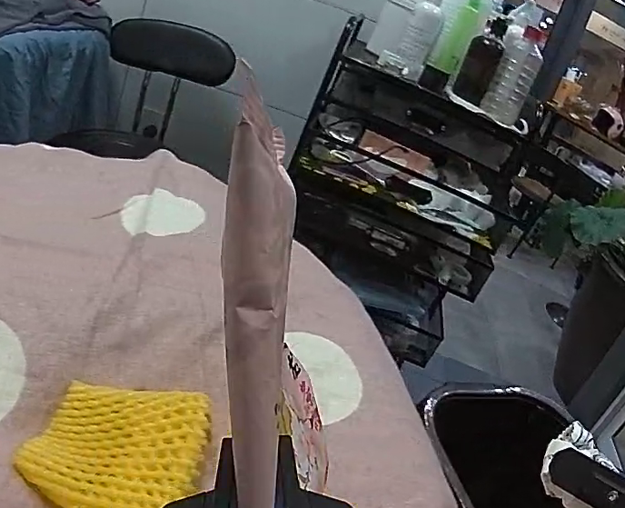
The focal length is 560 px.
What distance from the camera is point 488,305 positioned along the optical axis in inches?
102.74

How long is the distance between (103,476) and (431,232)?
25.56 inches

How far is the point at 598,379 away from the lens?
5.483 feet

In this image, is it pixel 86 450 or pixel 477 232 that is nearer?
pixel 86 450

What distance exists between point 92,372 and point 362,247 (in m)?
0.551

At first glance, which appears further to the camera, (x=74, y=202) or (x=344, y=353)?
(x=74, y=202)

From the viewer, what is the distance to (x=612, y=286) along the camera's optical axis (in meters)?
1.900

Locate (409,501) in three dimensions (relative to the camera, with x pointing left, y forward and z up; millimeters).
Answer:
(-50, 256, -121)

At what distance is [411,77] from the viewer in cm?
88.7

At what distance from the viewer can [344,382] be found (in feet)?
1.063

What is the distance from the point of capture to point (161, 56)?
1236mm

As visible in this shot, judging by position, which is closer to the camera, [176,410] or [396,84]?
[176,410]

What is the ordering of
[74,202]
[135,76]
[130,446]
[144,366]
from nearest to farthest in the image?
[130,446] → [144,366] → [74,202] → [135,76]

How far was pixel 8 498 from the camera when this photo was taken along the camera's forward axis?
21.5 centimetres

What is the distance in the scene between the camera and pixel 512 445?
529 millimetres

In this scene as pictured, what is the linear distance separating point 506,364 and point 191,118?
1.550 metres

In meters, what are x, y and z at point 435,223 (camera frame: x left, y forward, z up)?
(-0.177, 0.792, 0.046)

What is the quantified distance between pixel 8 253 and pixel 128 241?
0.270 feet

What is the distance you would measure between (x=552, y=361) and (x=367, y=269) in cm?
174.7

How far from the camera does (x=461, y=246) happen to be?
0.806 metres

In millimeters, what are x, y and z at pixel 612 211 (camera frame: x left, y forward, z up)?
(-1211, 2020, 197)

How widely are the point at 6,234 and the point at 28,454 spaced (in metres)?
0.162

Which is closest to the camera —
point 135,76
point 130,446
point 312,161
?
point 130,446
